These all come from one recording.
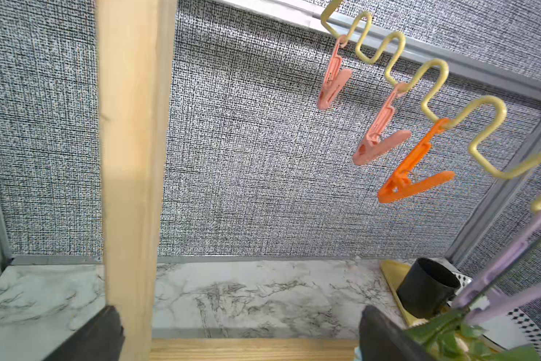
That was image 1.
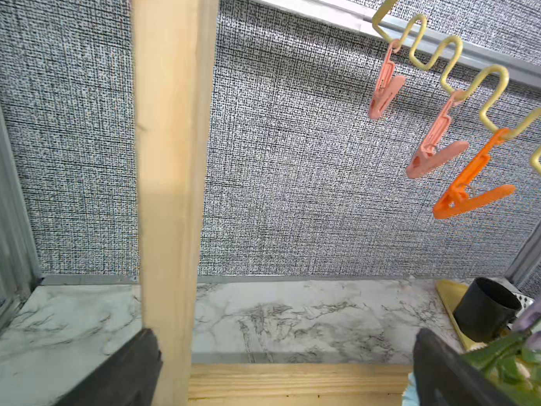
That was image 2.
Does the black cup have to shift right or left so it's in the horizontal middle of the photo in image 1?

Left

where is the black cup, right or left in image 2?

Right

